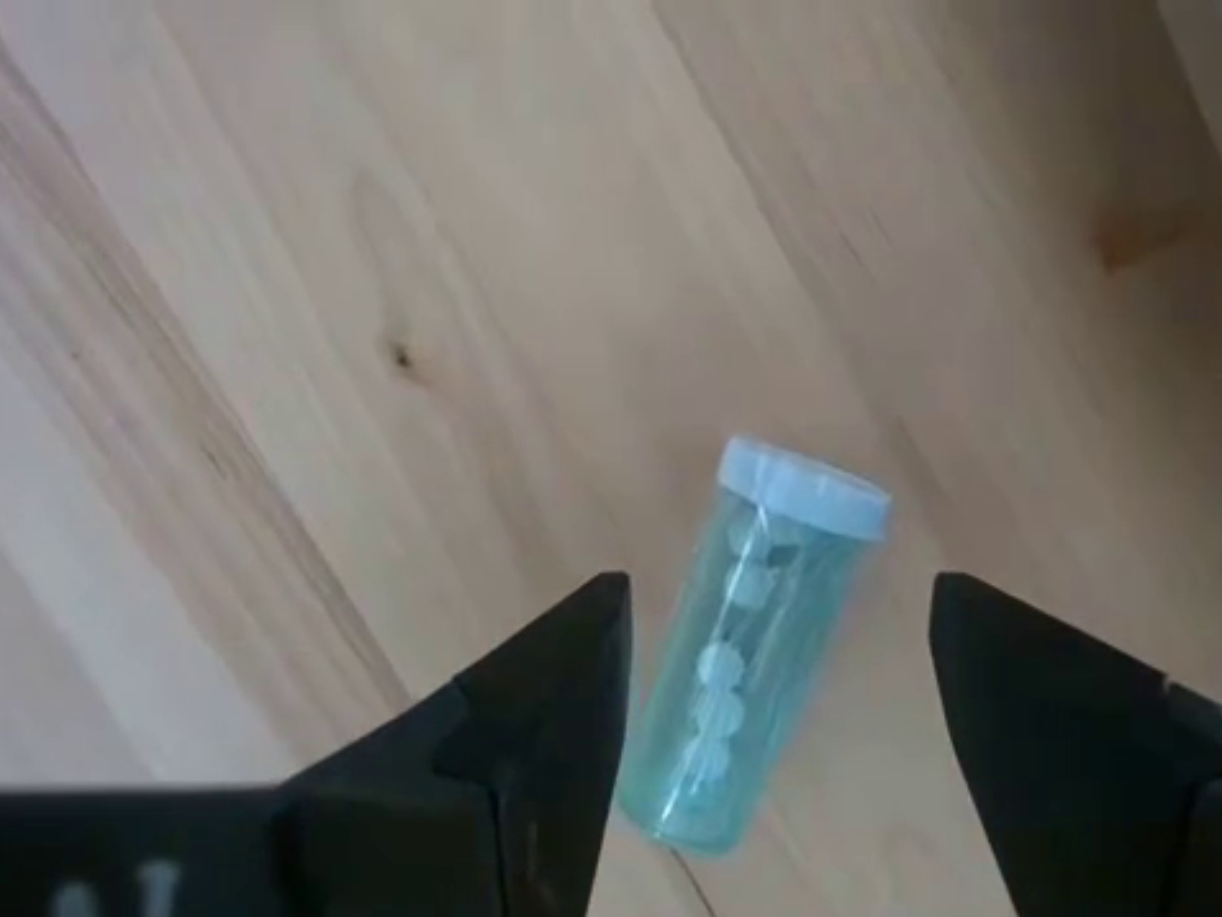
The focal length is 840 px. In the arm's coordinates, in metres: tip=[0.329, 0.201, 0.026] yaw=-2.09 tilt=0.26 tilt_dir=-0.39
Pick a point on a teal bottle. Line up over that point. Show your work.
Teal bottle: pixel (743, 651)
Where the gripper would land: (786, 572)
Error right in the picture ~ -0.006 m
Error up in the picture ~ -0.014 m
Picture right, in the arm's axes = (cos(yaw), sin(yaw)) = (cos(-2.09), sin(-2.09)) = (-0.496, -0.868)
Picture up, in the arm's axes = (-sin(yaw), cos(yaw)) = (0.868, -0.496)
Move = error right * picture right + error up * picture up = -0.006 * (-0.496, -0.868) + (-0.014) * (0.868, -0.496) = (-0.009, 0.012) m
Target = tip + move = (0.329, 0.201) + (-0.009, 0.012) = (0.320, 0.213) m
Distance to move = sqrt((-0.009)**2 + 0.012**2) = 0.015 m
Lined up before moving (within 0.02 m)? 0.015 < 0.02, so yes
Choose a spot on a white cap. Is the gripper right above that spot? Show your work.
White cap: pixel (802, 489)
Where the gripper would land: (786, 572)
Error right in the picture ~ 0.002 m
Error up in the picture ~ 0.013 m
Picture right, in the arm's axes = (cos(yaw), sin(yaw)) = (cos(-2.09), sin(-2.09)) = (-0.496, -0.868)
Picture up, in the arm's axes = (-sin(yaw), cos(yaw)) = (0.868, -0.496)
Move = error right * picture right + error up * picture up = 0.002 * (-0.496, -0.868) + 0.013 * (0.868, -0.496) = (0.010, -0.008) m
Target = tip + move = (0.329, 0.201) + (0.010, -0.008) = (0.339, 0.193) m
Distance to move = sqrt(0.010**2 + (-0.008)**2) = 0.013 m
Lined up (within 0.02 m)? 0.013 < 0.02, so yes
